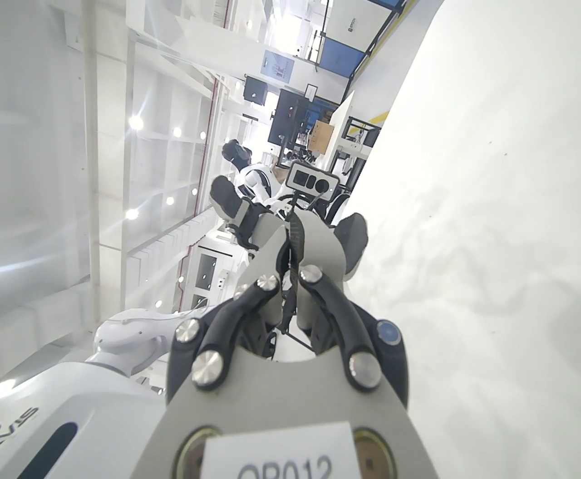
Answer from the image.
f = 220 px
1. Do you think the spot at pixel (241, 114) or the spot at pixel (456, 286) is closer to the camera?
The spot at pixel (456, 286) is the nearer one.
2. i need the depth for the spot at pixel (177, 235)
It's roughly 5.3 meters from the lens.
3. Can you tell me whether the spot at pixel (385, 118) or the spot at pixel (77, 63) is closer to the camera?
The spot at pixel (385, 118), it seems.
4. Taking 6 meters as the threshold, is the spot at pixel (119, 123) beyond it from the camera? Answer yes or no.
No
